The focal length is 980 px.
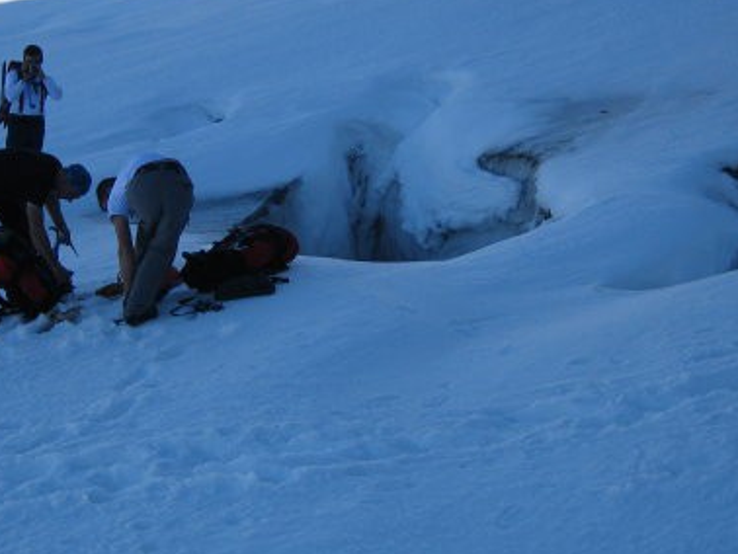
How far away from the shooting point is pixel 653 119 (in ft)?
21.9

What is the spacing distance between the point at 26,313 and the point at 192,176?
2.64 meters

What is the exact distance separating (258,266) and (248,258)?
7 centimetres

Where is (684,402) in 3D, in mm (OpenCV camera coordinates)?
(1031, 409, 3219)

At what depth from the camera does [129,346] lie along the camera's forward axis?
4.52 metres

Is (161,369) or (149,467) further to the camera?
(161,369)

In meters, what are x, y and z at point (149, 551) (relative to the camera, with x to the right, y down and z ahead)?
(-0.64, 0.79, 2.92)

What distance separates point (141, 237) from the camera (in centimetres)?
474

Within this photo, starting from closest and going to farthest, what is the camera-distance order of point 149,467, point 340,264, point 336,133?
point 149,467 → point 340,264 → point 336,133

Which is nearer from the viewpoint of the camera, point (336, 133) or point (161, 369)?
point (161, 369)

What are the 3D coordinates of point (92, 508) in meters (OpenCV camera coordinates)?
(-0.88, 0.73, 3.20)

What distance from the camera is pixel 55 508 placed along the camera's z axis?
3.23 m

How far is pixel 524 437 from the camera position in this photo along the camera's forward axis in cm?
321

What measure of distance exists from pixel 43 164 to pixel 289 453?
7.49 ft

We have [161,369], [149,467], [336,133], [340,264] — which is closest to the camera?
[149,467]

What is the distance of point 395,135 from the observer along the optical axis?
8.03 meters

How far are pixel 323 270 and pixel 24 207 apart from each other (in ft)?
5.14

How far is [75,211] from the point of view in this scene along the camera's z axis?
23.6ft

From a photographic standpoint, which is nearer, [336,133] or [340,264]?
[340,264]

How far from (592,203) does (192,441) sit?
9.19 feet

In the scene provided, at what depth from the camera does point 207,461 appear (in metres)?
3.39

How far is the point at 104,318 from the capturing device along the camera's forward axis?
4844 millimetres

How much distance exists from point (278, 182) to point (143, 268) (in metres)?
2.73
